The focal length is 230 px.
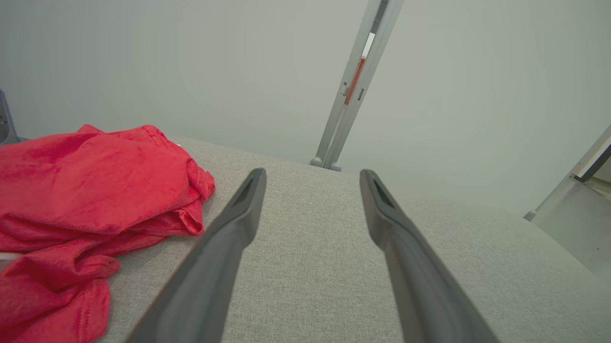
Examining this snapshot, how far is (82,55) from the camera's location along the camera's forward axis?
1.970ft

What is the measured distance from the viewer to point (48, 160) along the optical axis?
20.3cm

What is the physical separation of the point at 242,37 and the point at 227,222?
2.156 ft

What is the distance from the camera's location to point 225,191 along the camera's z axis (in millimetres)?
329

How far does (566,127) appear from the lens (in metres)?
0.787

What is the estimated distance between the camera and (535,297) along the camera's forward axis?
1.059 feet

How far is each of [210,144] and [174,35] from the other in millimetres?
369

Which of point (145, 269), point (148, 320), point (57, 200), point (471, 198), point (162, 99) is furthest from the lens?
point (471, 198)

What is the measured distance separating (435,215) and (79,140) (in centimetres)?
53.9

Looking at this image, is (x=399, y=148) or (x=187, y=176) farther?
(x=399, y=148)

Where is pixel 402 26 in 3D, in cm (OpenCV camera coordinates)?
(25.9, -36.9, 61.2)

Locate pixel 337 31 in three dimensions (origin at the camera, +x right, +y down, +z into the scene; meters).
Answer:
(0.086, -0.355, 0.617)

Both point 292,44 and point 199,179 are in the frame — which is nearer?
point 199,179

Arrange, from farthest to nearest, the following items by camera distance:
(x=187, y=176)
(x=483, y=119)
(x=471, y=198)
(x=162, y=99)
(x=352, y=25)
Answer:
(x=471, y=198) → (x=483, y=119) → (x=162, y=99) → (x=352, y=25) → (x=187, y=176)

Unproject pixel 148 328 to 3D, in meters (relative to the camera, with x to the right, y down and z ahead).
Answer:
(-0.034, 0.036, 0.048)

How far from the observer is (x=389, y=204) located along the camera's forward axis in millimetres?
86

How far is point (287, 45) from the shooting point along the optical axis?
62.6 cm

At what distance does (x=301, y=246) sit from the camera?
0.284 meters

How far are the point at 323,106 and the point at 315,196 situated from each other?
413mm

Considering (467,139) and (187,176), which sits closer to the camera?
(187,176)

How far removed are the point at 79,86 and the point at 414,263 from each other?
0.929 m

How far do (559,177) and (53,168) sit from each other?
1448 mm

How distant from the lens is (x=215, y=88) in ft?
2.204
